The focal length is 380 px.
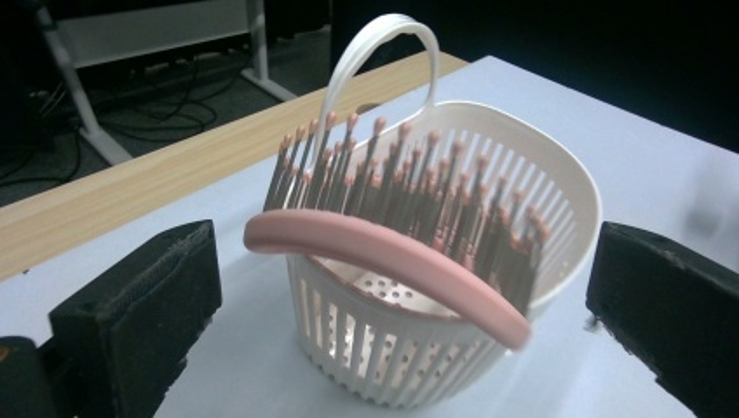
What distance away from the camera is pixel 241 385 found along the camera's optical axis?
20.0cm

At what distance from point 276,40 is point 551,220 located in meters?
2.338

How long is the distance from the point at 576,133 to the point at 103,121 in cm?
165.5

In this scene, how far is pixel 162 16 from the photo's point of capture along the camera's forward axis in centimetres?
138.5

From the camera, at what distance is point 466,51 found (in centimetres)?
106.5

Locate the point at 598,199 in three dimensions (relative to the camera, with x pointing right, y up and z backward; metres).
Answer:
(0.107, 0.005, -0.175)

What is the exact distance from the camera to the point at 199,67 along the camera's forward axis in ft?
6.153

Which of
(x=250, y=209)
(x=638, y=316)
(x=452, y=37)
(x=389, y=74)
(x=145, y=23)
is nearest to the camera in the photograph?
(x=638, y=316)

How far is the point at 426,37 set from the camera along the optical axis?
175 millimetres

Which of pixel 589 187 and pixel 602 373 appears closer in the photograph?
pixel 589 187

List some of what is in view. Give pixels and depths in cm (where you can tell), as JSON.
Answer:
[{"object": "white basket", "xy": [558, 201], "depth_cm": 20.8}, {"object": "pink hairbrush", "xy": [393, 235]}]

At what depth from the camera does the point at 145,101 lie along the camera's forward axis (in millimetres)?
1589

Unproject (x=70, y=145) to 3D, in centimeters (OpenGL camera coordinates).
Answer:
(-106.3, 22.8, -133.3)

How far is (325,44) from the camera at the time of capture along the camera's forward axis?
226.8 centimetres

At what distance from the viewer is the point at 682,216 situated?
1.140 feet

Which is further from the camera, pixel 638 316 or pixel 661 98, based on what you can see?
pixel 661 98

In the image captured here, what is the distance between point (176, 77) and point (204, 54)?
0.845 ft

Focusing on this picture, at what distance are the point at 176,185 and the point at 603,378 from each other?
1.129ft
